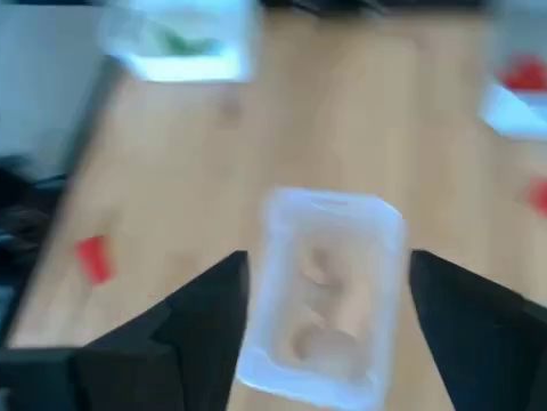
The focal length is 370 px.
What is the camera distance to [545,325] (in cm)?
6.0

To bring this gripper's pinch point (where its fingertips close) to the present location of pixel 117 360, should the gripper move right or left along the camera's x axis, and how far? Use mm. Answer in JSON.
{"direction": "left", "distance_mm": 33}

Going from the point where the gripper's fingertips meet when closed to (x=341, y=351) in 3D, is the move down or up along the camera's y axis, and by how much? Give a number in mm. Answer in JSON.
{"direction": "down", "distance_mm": 143}

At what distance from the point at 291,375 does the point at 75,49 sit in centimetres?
184.3

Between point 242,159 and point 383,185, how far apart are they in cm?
19.5

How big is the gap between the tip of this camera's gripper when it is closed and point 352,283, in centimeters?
33.5

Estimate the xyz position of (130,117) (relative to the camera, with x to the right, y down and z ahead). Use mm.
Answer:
(-222, -138, 588)

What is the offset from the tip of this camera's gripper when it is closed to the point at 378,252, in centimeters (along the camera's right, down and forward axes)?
(10.9, 3.8, 32.4)

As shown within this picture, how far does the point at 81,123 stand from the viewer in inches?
24.40

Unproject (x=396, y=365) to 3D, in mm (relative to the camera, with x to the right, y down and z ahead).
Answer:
(132, 172, 391)

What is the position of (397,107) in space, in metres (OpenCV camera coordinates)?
(0.168, -0.132, 0.493)

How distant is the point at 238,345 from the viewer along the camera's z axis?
95 mm

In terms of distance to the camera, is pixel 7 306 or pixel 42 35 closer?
pixel 7 306

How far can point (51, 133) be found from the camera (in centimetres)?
154.9

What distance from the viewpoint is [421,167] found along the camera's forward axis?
18.03 inches

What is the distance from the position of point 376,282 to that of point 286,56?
0.359 metres

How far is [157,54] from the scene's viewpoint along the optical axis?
0.606 meters

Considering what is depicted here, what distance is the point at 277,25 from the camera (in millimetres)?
588

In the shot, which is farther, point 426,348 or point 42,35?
point 42,35

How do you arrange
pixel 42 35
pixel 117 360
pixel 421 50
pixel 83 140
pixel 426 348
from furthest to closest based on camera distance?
pixel 42 35, pixel 83 140, pixel 421 50, pixel 426 348, pixel 117 360

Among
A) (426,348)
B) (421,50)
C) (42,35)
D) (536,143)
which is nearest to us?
(426,348)

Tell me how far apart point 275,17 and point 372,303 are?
1.519ft

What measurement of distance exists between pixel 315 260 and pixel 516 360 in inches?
15.31

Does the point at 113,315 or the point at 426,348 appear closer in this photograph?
the point at 426,348

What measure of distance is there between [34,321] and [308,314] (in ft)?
1.197

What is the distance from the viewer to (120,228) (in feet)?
1.715

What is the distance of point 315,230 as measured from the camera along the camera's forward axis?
1.507ft
